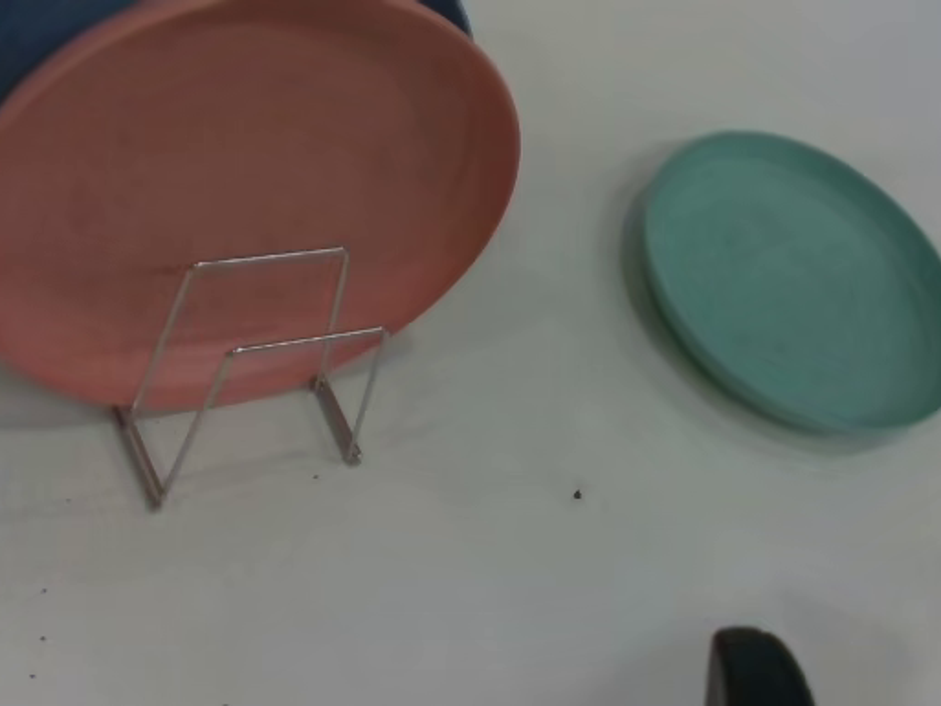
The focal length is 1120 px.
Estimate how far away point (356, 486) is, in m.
0.47
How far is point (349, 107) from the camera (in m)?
0.38
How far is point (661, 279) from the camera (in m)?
0.57
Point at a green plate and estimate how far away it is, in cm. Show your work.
Pixel: (793, 275)
Edge pixels: (672, 158), (929, 414)
Size in the image = √((929 - 672)² + (414 - 158)²) = 363 px
Physical size ≈ 19.6 cm
Depth = focal length · physical size / size in the image = 1120 · 19.6 / 363 = 60.5 cm
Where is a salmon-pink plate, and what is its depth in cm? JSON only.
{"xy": [200, 129], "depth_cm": 36.5}
